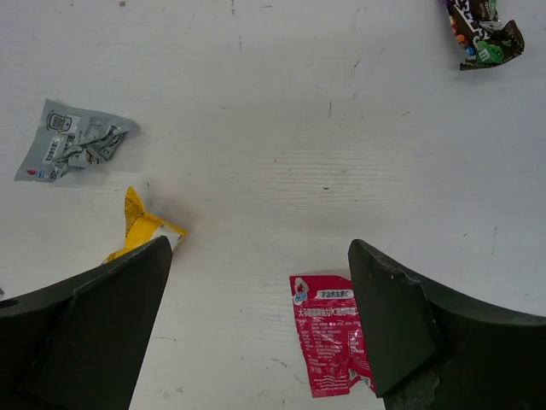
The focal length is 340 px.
How much lateral travel brings the tool tip in line with the silver-grey foil packet located at (77, 138)? Tell me briefly.
0.19 meters to the left.
Distance from the end of the fingers to the yellow snack, please. Answer in a sentence.
I estimate 0.17 meters.
Along the direction of approach, how far does the silver-grey foil packet located at (77, 138) lie ahead of the tips? Answer in a sentence.
It's 0.18 meters.
